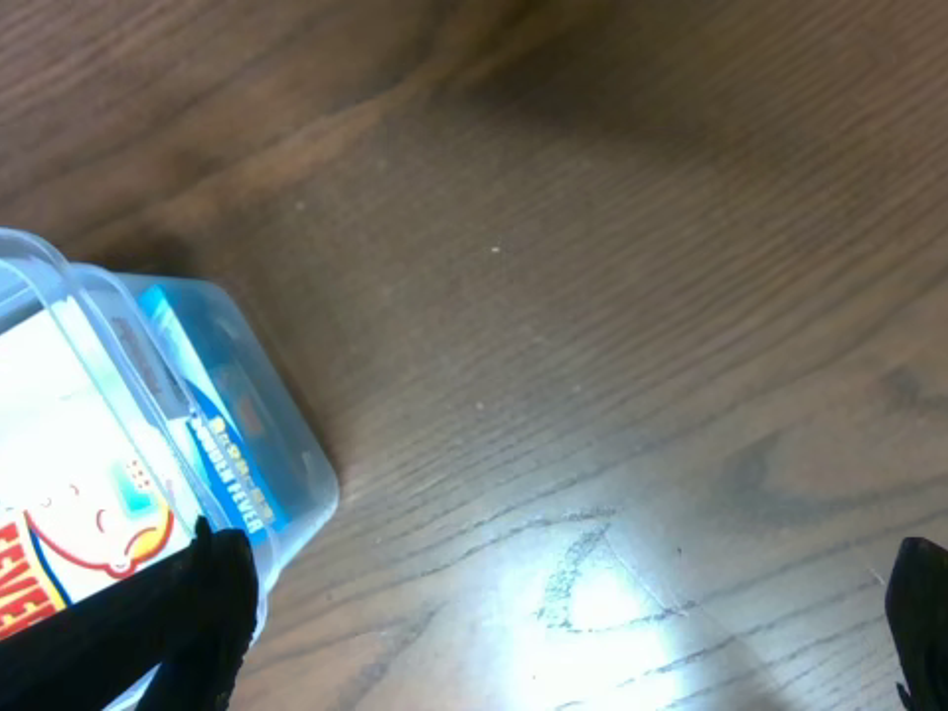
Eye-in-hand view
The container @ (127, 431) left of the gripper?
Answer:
yes
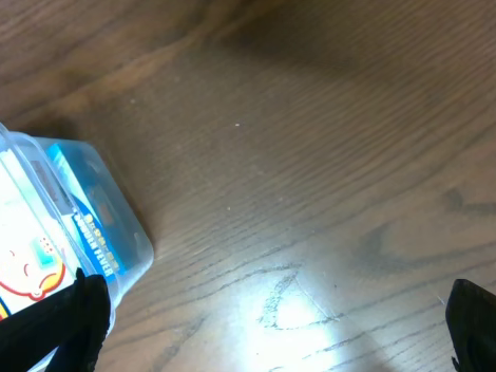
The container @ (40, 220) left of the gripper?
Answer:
yes
